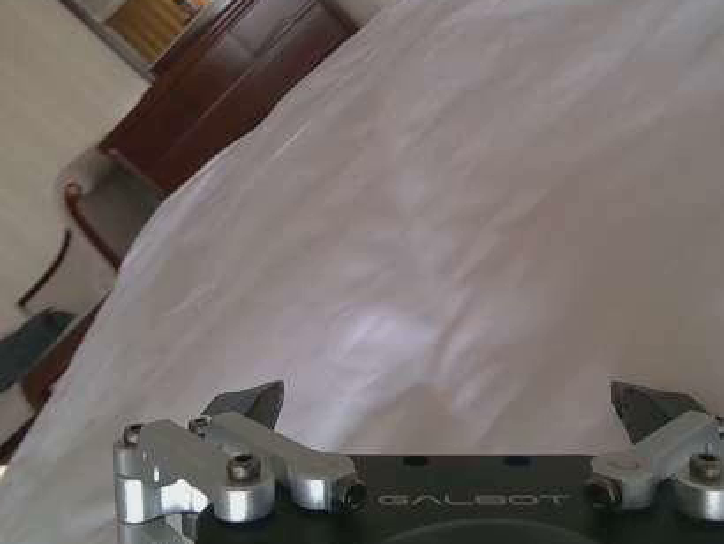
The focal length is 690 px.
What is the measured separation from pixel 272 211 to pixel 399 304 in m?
0.371

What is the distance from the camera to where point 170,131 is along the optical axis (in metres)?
2.978

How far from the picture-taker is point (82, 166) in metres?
2.878

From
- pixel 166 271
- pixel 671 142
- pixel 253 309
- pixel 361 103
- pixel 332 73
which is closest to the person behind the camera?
pixel 671 142

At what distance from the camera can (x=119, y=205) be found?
10.192 feet

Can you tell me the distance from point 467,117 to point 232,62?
2.546 meters

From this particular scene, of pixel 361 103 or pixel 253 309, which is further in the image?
pixel 361 103

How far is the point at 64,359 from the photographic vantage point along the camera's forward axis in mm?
1739

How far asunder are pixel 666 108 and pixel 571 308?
0.122 metres

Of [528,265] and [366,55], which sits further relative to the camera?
[366,55]

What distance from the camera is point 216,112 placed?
2.946m

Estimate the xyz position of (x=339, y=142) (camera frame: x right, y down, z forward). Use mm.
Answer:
(-22, -139, 743)

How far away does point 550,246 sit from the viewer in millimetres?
326

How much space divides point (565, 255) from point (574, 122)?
0.368ft

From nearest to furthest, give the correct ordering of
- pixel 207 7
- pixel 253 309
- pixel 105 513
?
pixel 105 513, pixel 253 309, pixel 207 7

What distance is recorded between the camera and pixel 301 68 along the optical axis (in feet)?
9.375

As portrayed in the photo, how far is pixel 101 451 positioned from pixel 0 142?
3319mm

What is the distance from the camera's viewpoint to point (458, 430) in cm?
29.2

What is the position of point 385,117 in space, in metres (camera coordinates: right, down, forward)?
(0.024, -0.148, 0.659)

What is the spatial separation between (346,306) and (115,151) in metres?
2.818

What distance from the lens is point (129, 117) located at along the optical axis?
9.685 ft

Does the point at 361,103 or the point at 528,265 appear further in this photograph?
the point at 361,103

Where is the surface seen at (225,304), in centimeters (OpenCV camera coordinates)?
(-12.0, 2.9, 63.2)
